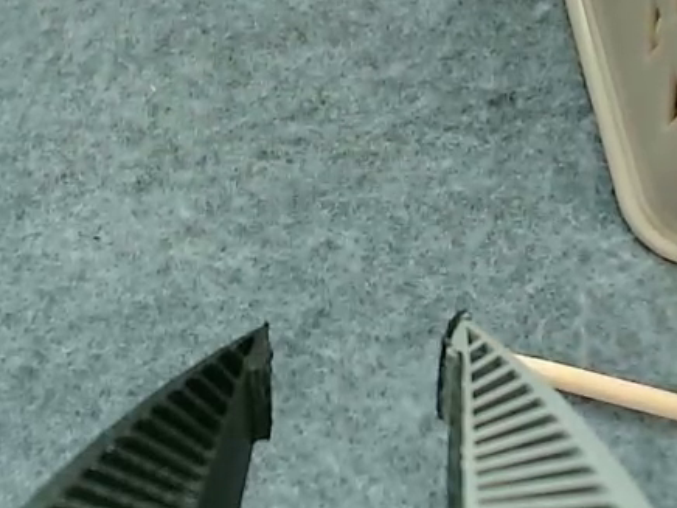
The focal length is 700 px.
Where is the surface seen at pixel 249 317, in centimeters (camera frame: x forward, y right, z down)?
(17.4, -2.2, 1.6)

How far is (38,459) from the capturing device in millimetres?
171

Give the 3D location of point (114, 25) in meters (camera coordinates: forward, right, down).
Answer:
(0.194, -0.063, -0.064)

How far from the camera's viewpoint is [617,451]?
162mm

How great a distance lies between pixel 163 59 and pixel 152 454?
12.5 cm

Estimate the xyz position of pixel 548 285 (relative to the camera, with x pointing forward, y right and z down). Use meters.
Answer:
(0.170, 0.050, 0.007)

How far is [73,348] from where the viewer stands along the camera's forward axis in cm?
17.6

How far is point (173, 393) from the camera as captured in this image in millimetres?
112

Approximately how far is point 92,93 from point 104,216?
1.40 inches

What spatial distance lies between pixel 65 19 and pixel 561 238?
0.483 ft

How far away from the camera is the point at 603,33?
0.567ft

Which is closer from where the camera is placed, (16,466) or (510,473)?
(510,473)

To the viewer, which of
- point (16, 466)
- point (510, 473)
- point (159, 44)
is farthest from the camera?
point (159, 44)

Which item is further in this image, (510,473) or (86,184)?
(86,184)

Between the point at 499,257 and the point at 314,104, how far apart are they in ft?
0.202

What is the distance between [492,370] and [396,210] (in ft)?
0.220

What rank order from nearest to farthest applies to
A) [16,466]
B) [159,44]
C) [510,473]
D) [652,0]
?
1. [510,473]
2. [652,0]
3. [16,466]
4. [159,44]

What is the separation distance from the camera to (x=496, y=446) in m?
0.099

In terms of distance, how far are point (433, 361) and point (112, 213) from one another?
0.091 meters

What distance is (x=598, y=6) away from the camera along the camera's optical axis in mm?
173

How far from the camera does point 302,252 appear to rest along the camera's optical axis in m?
0.176

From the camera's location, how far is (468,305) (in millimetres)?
171

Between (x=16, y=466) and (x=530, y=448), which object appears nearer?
(x=530, y=448)
